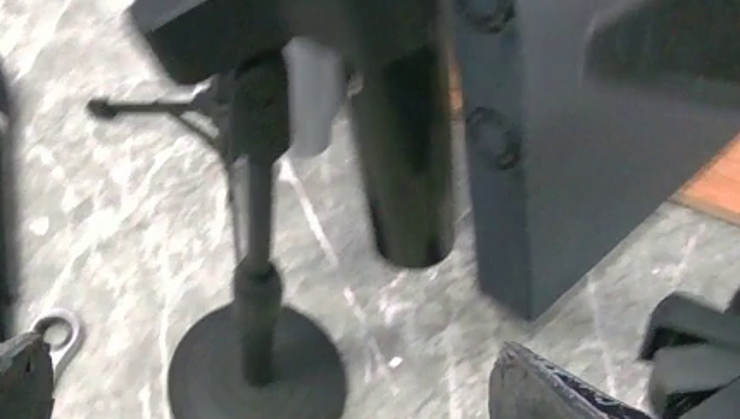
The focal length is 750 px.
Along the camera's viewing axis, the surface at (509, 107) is 38.1 cm out.
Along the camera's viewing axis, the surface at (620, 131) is 45.0 cm out.
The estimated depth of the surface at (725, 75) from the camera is 14.1 cm.
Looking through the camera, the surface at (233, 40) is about 20.0 cm away.
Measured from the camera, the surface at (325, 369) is 45.5 cm away.
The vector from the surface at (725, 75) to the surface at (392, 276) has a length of 37.9 cm.
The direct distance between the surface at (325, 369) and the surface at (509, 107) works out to 19.2 cm.
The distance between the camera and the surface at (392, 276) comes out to 51.1 cm.
